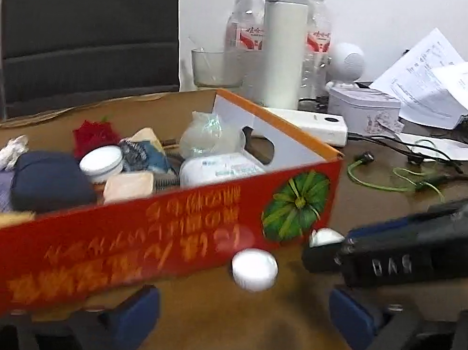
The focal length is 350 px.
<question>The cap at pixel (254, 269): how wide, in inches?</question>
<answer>1.2 in or so.</answer>
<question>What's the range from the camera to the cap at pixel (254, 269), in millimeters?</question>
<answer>I'd say 225 mm.</answer>
